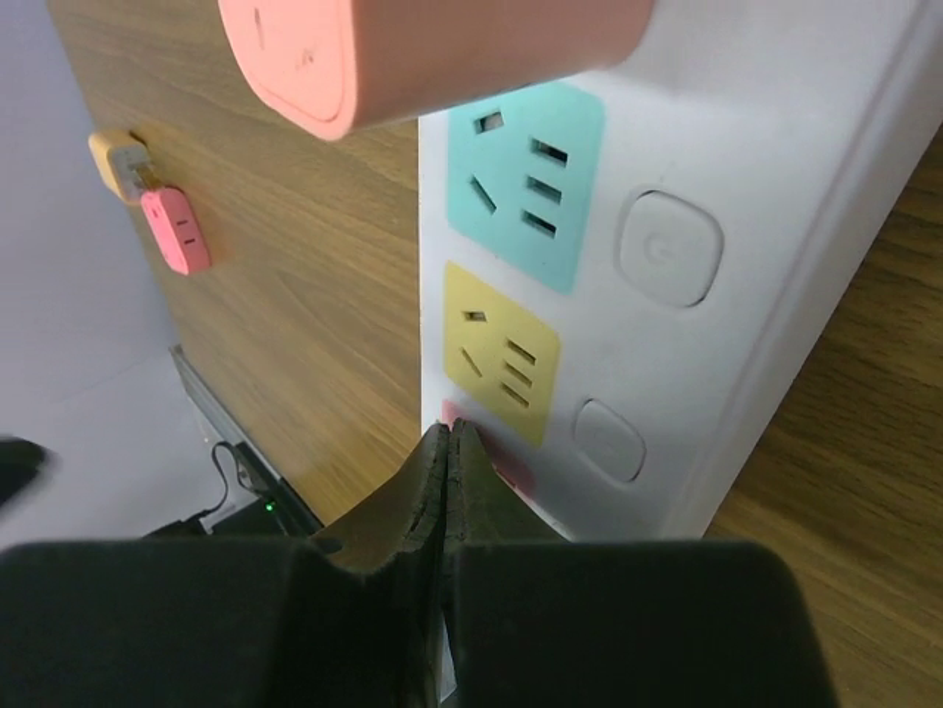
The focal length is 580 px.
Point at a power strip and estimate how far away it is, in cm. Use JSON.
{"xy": [646, 232], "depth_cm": 8.7}
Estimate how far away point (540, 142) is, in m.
0.097
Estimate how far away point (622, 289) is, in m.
0.095
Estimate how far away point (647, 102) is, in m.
0.078
